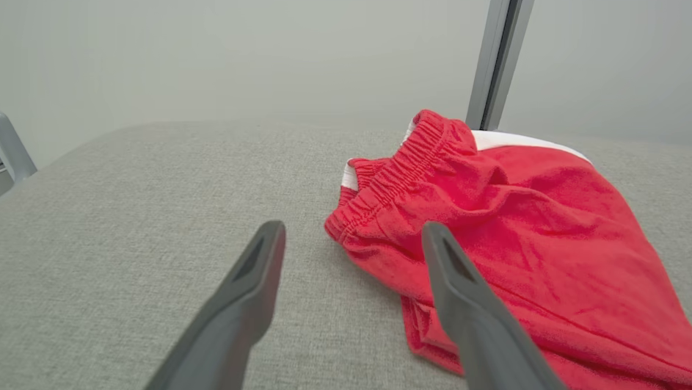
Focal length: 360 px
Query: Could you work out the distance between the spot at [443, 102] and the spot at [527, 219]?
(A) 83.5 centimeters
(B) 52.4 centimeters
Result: B
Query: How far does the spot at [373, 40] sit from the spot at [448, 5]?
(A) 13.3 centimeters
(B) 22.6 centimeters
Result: A
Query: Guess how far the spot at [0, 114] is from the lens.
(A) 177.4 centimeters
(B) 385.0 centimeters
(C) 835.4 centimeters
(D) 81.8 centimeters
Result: D
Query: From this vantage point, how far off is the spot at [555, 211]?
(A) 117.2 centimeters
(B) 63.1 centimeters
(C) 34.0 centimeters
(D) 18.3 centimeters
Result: D
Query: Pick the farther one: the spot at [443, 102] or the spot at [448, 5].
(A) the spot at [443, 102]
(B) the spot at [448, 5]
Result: A
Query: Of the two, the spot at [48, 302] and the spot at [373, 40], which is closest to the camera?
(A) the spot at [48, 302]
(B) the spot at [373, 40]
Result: A
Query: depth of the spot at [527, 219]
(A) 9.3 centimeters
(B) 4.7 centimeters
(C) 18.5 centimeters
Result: C
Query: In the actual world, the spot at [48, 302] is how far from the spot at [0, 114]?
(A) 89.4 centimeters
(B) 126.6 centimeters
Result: A
